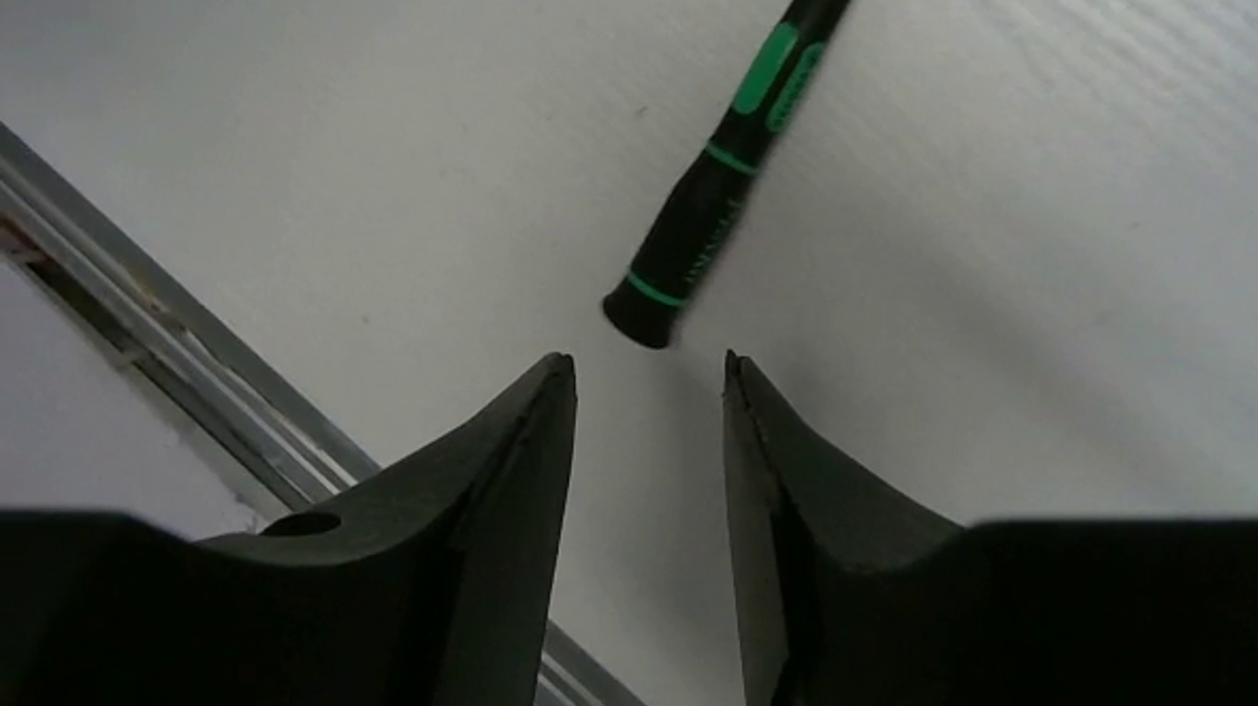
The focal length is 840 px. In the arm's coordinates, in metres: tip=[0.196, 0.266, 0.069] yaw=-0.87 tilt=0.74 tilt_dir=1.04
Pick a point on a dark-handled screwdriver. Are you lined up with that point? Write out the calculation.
Dark-handled screwdriver: at (698, 216)
Spot straight below the gripper: (725, 307)
Gap right in the picture: about -0.003 m
Gap up in the picture: about 0.024 m
Picture right, in the arm's axes = (cos(yaw), sin(yaw)) = (cos(-0.87), sin(-0.87)) = (0.645, -0.764)
Picture up, in the arm's axes = (-sin(yaw), cos(yaw)) = (0.764, 0.645)
Move = gap right * picture right + gap up * picture up = -0.003 * (0.645, -0.764) + 0.024 * (0.764, 0.645) = (0.016, 0.018) m
Target = tip + move = (0.196, 0.266) + (0.016, 0.018) = (0.212, 0.284) m
Distance to move = sqrt(0.016^2 + 0.018^2) = 0.024 m
Lined up (within 0.02 m)? 0.024 >= 0.02, so no
